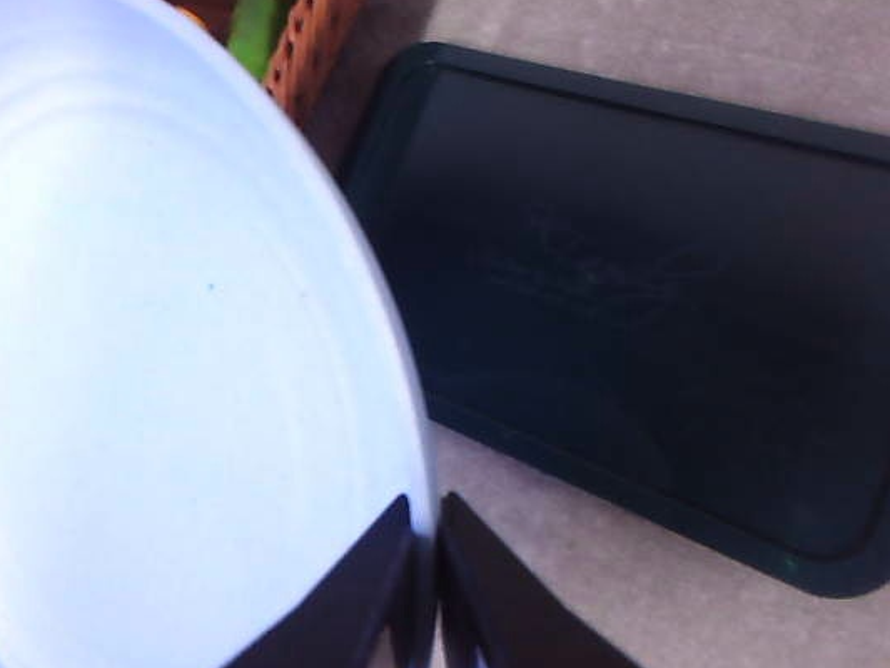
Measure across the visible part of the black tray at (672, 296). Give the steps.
True size ≈ 16.3 cm
Edges: (606, 496), (688, 97)
Size in pixels = √((688 − 606)² + (496 − 97)²) = 407 px
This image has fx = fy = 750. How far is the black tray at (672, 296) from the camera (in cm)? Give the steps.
Distance from the camera = focal length × true size ÷ size in pixels = 750 × 16.3 ÷ 407 = 30.0 cm
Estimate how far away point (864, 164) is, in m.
0.278
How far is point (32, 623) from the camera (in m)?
0.190
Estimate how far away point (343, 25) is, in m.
0.366
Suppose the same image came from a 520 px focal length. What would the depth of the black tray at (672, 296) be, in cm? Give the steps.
Distance from the camera = focal length × true size ÷ size in pixels = 520 × 16.3 ÷ 407 = 20.8 cm
